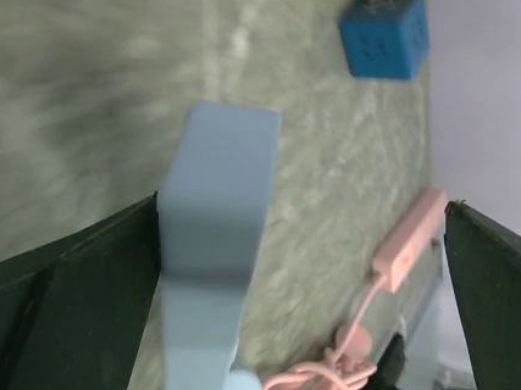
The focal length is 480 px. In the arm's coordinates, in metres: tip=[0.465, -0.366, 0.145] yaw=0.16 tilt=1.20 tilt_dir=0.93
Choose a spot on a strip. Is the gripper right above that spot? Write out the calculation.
Strip: pixel (215, 224)
Going straight down, the gripper lands at: (60, 166)
Error right in the image ≈ -0.037 m (as if seen from straight overhead; perspective puts the point's pixel right of the landing spot)
Error up in the image ≈ 0.005 m (as if seen from straight overhead; perspective puts the point's pixel below the landing spot)
Image right, in the arm's axes = (cos(yaw), sin(yaw)) = (cos(0.16), sin(0.16)) = (0.987, 0.159)
Image up, in the arm's axes = (-sin(yaw), cos(yaw)) = (-0.159, 0.987)
Move = error right × image right + error up × image up = -0.037 × (0.987, 0.159) + 0.005 × (-0.159, 0.987) = (-0.037, -0.001) m
Target = tip + move = (0.465, -0.366) + (-0.037, -0.001) = (0.428, -0.367) m
Length of the move = √((-0.037)² + (-0.001)²) = 0.037 m
Lined up (within 0.02 m)? 0.037 ≥ 0.02, so no
